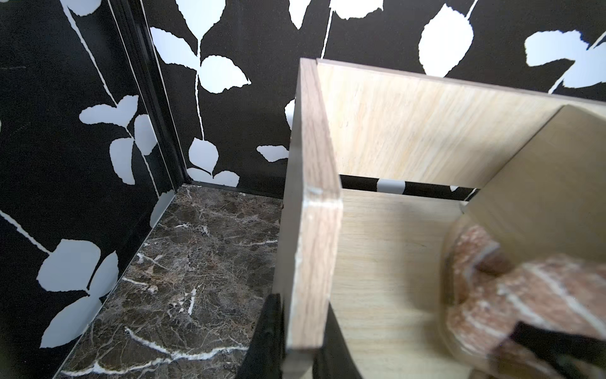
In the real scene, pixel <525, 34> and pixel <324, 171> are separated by 44.6 centimetres, point to point.
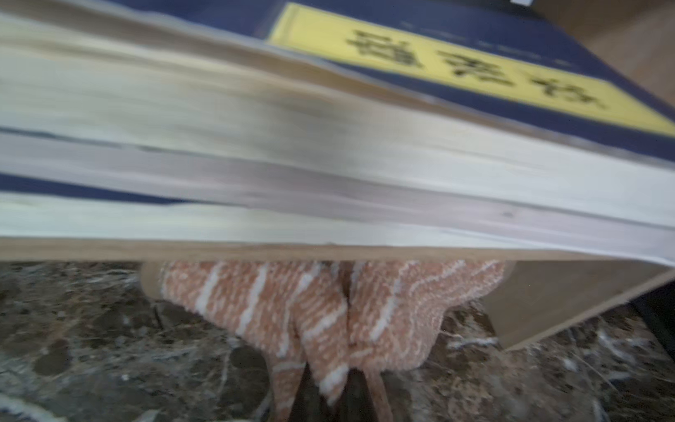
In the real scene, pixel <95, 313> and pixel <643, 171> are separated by 23.9 centimetres, point to point.
